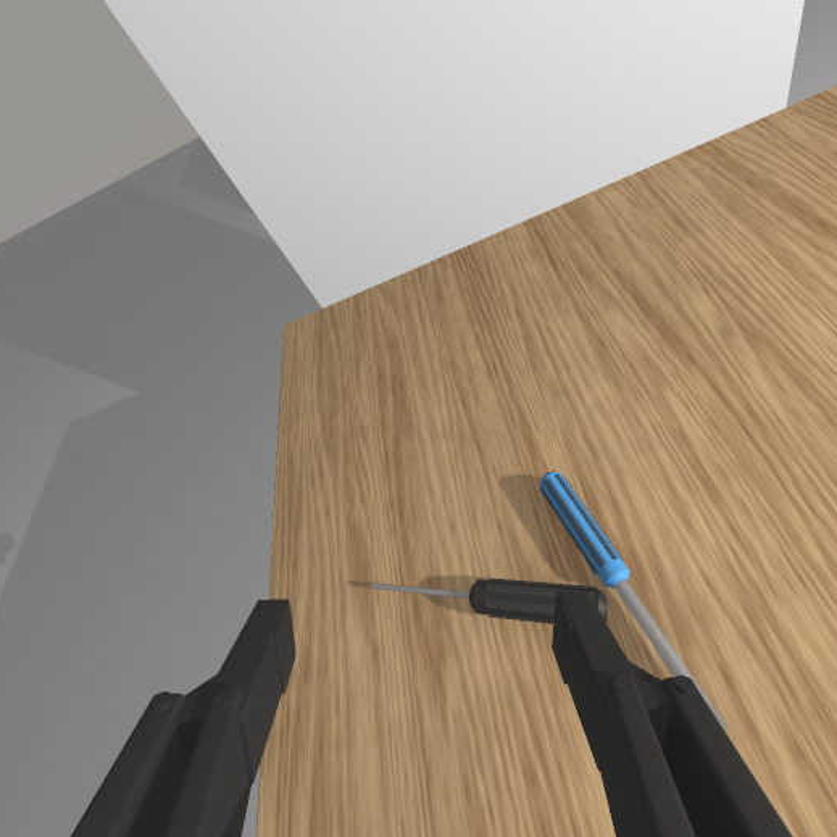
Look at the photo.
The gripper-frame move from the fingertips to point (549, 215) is 12.4 cm right, 14.6 cm up and 37.4 cm forward.
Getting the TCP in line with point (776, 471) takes 19.3 cm right and 0.2 cm up.
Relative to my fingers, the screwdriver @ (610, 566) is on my right.
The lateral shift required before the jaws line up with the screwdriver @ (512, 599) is 4.8 cm right.
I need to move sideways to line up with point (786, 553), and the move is 18.1 cm right.
